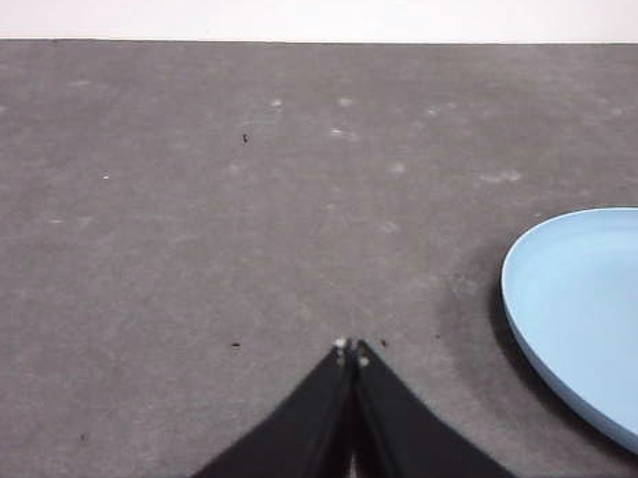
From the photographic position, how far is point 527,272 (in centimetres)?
34.3

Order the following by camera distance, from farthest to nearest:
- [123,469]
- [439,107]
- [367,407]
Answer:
[439,107] > [123,469] > [367,407]

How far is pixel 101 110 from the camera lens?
0.56 meters

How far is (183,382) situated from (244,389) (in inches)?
1.11

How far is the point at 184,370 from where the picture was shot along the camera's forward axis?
0.978ft

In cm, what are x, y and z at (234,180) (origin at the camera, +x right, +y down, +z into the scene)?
(-6.1, -4.3, 45.9)

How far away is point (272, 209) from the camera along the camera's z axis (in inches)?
16.73

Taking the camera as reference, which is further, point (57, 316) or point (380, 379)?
point (57, 316)

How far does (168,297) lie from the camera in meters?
0.34

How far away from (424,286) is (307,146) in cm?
20.1

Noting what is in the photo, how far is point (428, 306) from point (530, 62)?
0.49m

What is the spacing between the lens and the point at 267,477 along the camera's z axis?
0.262ft

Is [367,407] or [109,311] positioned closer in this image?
[367,407]

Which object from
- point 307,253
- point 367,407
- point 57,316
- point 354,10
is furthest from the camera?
point 354,10

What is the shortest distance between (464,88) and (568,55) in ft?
0.65

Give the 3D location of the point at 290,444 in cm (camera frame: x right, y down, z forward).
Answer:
(-0.4, 2.9, 8.8)

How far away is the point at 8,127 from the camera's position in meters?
0.53

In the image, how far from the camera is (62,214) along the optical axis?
0.41m

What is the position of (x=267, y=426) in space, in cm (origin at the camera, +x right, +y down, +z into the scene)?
(-0.8, 2.8, 9.3)

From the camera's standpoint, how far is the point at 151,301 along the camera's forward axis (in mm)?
341

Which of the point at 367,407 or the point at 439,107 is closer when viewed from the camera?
the point at 367,407

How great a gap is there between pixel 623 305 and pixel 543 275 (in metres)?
0.04

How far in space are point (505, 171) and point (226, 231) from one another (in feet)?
0.74
